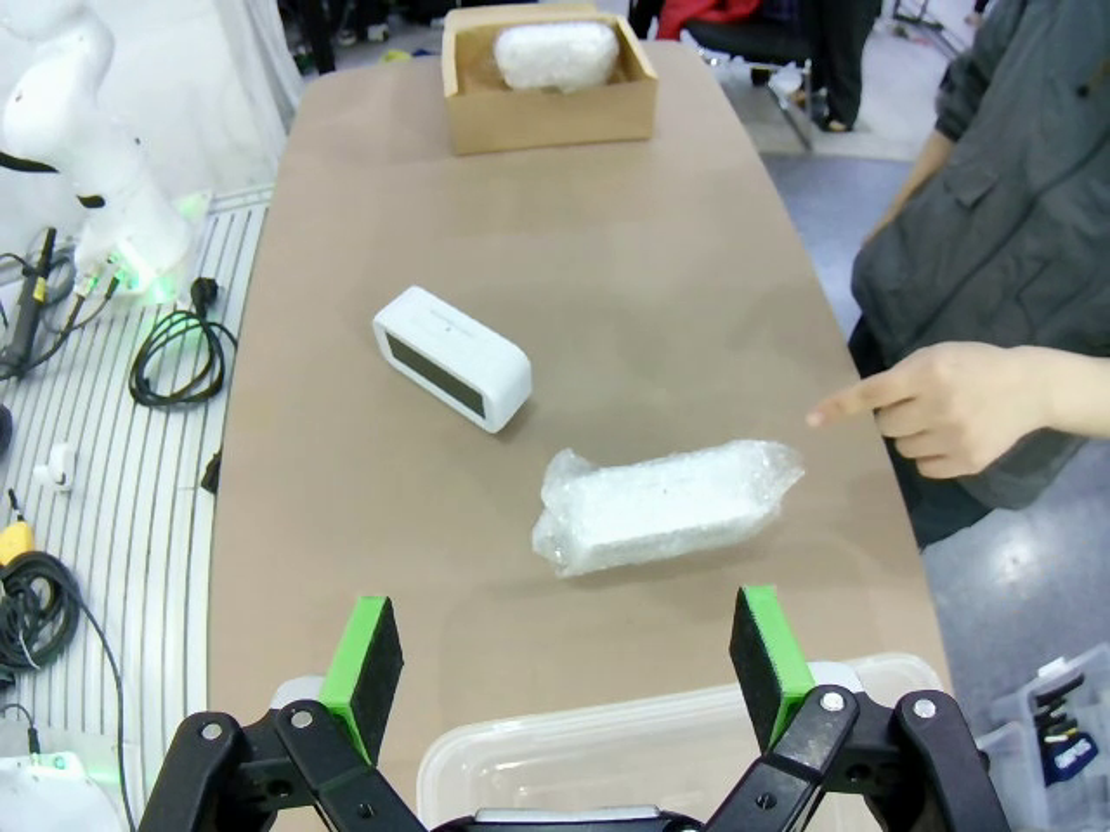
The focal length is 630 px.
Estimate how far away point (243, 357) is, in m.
0.572
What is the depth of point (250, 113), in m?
1.624
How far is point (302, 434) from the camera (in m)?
0.532
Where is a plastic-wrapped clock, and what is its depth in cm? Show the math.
Position in the image: (668, 507)
Opposite edges: (541, 514), (780, 502)
Apparent size = √((780 − 541)² + (514 − 502)²) = 239 px
True size ≈ 16.6 cm
Distance from the camera = focal length × true size / apparent size = 630 × 16.6 / 239 = 43.8 cm
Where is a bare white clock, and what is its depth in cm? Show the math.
Position in the image: (453, 357)
Opposite edges: (384, 308), (523, 403)
Apparent size = √((523 − 384)² + (403 − 308)²) = 168 px
True size ≈ 14.0 cm
Distance from the camera = focal length × true size / apparent size = 630 × 14.0 / 168 = 52.5 cm
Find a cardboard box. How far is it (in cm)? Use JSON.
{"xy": [550, 118], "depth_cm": 67.1}
